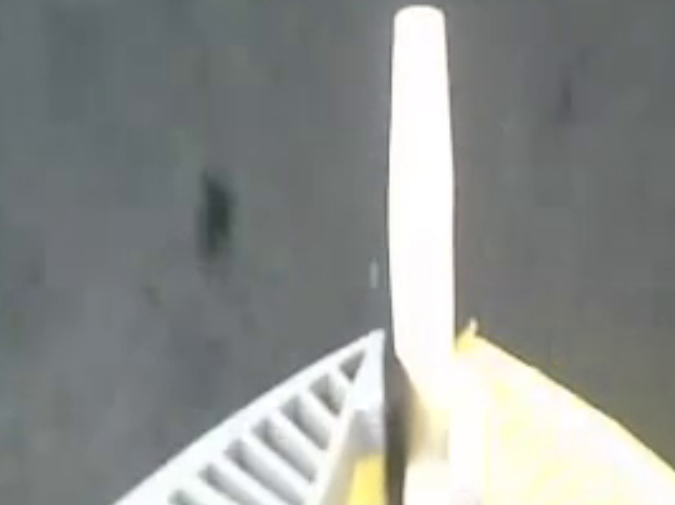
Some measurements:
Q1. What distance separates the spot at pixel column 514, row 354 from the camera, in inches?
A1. around 11.2in

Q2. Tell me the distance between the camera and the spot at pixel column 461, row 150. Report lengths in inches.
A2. around 11.0in

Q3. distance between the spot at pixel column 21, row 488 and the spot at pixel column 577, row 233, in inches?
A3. around 6.0in

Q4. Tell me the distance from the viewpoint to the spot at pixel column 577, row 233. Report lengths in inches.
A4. around 11.0in

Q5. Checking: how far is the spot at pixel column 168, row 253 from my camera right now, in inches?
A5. around 11.4in

